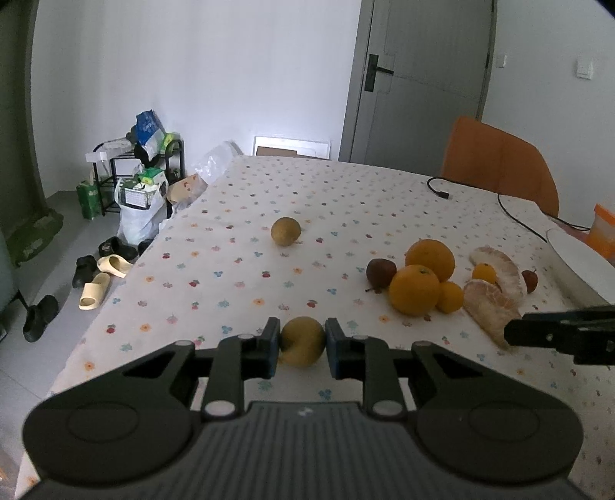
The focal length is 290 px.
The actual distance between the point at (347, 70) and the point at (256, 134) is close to 2 feet.
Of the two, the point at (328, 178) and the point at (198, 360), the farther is the point at (328, 178).
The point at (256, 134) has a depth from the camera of 5 feet.
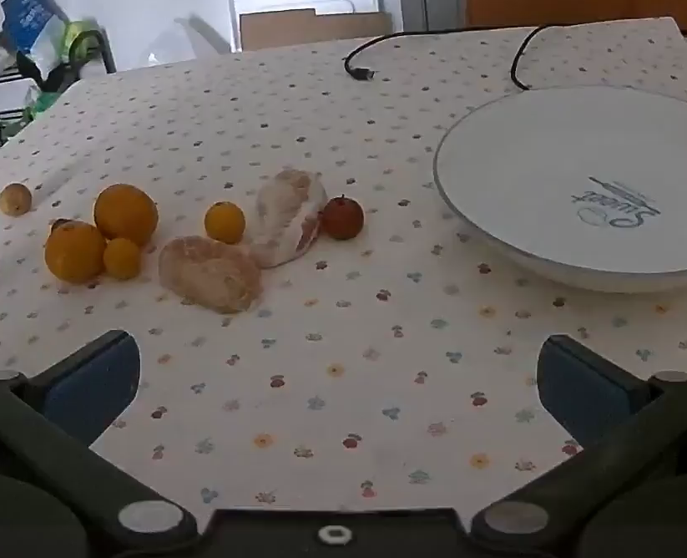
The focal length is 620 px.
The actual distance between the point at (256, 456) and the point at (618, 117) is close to 1 foot.
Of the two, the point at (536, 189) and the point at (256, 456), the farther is the point at (536, 189).
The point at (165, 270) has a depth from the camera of 1 foot.
